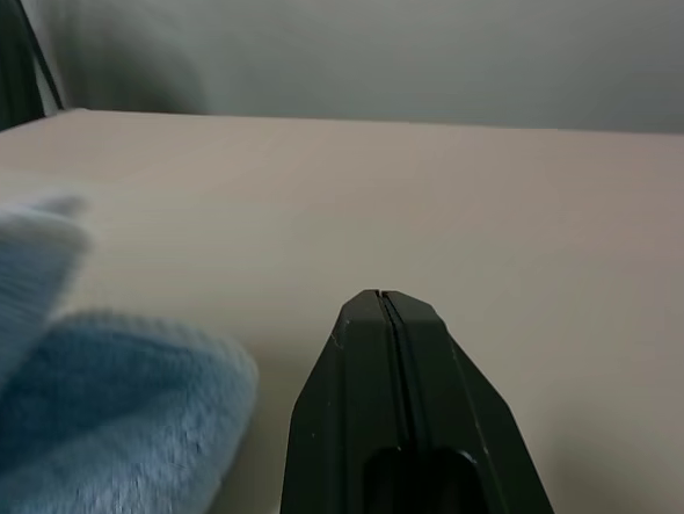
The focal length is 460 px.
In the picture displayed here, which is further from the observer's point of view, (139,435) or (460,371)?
(139,435)

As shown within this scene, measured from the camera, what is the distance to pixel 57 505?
103 millimetres

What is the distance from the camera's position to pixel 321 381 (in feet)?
0.223

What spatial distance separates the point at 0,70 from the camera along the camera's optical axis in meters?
0.802

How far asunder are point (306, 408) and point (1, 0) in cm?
101.9

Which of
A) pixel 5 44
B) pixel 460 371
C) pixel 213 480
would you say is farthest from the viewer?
pixel 5 44

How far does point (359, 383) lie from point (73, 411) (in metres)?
0.099

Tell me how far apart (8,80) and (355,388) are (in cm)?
101.9

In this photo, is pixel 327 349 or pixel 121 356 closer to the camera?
pixel 327 349

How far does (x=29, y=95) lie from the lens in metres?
0.818

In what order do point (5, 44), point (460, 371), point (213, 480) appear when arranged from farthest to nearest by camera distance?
point (5, 44), point (213, 480), point (460, 371)

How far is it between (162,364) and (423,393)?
92mm

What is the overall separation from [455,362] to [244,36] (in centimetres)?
86.2

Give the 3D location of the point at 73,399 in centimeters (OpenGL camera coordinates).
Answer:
(-7.5, -4.0, -12.5)

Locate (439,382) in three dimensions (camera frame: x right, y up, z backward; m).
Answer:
(0.014, -0.018, -0.065)

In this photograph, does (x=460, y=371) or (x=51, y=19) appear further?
(x=51, y=19)

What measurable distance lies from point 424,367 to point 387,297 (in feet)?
0.079

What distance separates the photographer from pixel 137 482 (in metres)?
0.105

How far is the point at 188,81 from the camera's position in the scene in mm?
867

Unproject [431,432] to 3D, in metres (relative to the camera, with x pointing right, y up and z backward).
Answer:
(0.012, -0.023, -0.059)

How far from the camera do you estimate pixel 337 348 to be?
0.233 ft

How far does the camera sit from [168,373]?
0.418 ft

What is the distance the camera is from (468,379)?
2.67 inches
